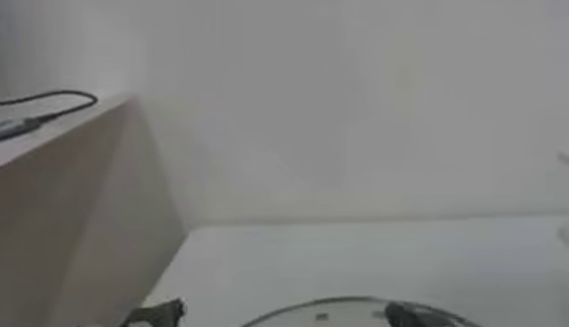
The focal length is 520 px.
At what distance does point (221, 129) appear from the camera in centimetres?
71.6

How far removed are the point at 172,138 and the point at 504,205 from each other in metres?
0.455

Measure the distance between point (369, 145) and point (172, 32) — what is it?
0.299 m

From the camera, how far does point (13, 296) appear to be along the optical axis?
0.840 meters

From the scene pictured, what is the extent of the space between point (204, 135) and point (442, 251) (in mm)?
345

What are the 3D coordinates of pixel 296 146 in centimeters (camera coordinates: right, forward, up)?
(1.5, 70.8, 2.2)

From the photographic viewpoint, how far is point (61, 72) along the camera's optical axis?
725 mm

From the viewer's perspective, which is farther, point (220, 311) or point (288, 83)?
point (288, 83)

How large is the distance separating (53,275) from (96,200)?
160mm

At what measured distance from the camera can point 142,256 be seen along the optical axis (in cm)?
78.6

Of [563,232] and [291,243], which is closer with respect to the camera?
[563,232]

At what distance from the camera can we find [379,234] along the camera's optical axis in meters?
0.668

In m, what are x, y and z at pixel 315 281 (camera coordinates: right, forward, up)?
(0.034, 0.573, -0.131)

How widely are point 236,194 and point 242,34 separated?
0.219m

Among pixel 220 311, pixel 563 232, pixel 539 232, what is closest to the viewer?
pixel 563 232

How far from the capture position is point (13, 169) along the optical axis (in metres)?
0.774

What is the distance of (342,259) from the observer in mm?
614

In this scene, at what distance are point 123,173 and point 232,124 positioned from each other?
182 mm

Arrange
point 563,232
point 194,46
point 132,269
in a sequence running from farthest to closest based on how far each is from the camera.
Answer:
point 132,269 > point 194,46 > point 563,232

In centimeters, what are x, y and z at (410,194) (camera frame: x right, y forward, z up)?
(16.8, 70.3, -4.2)

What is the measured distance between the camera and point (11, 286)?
835 mm

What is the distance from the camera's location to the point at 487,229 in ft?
2.129
